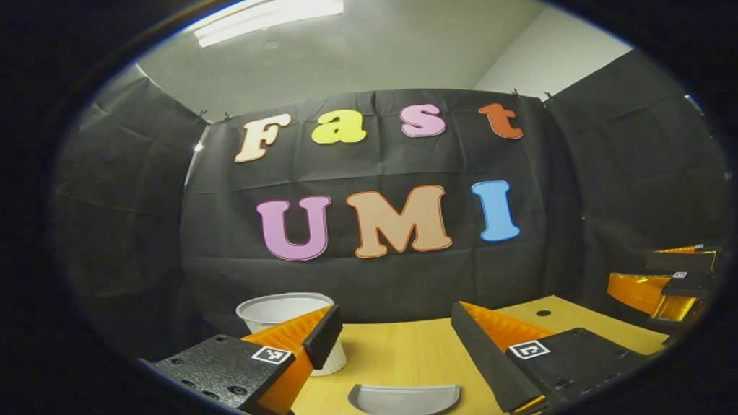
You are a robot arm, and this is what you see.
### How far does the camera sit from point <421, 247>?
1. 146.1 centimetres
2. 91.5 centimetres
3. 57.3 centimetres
3

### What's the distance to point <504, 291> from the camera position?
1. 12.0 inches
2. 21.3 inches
2

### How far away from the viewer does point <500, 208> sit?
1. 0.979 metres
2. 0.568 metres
2

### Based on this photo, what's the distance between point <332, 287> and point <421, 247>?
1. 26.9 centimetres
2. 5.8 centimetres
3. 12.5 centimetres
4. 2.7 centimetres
1

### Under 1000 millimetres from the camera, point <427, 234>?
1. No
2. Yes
2

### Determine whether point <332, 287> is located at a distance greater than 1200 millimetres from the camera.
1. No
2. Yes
1

